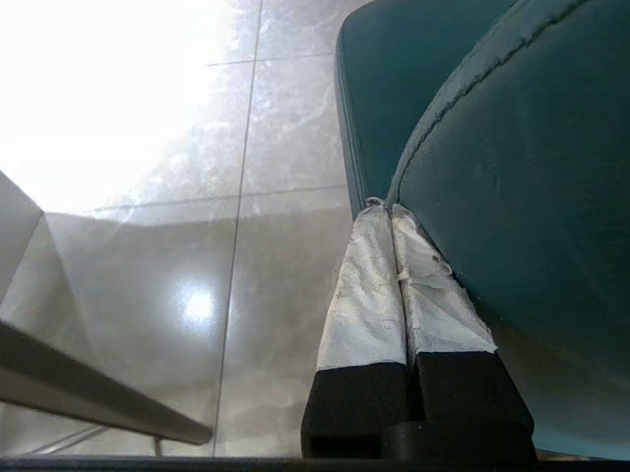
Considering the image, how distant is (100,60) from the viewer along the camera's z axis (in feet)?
4.617

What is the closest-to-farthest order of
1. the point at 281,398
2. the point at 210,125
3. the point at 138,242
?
the point at 281,398 < the point at 138,242 < the point at 210,125

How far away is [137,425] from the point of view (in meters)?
0.545

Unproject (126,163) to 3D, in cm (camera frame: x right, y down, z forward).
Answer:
(-47.7, -18.4, 113.2)

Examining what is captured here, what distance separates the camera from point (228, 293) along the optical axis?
0.898m

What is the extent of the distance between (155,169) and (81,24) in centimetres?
80.7

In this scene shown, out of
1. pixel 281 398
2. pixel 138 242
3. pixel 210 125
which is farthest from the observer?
pixel 210 125

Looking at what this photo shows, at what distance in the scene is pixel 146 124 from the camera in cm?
121.7

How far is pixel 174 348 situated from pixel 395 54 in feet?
2.360

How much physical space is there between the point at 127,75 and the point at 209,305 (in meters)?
0.859

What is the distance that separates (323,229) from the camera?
3.171 ft

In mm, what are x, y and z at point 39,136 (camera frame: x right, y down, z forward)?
(-739, -269, 1220)

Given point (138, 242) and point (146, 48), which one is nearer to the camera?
point (138, 242)

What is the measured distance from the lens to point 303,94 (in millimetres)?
1241

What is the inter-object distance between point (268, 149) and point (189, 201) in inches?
9.50

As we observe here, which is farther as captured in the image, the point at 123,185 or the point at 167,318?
the point at 123,185

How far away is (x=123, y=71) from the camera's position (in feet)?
4.482

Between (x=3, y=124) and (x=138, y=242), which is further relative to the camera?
(x=3, y=124)

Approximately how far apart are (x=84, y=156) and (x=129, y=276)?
417 mm

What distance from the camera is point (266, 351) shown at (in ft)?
2.688

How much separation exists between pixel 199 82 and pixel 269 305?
778 millimetres

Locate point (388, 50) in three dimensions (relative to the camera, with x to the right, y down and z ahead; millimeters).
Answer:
(52, -132, 300)

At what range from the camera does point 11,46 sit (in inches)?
58.39
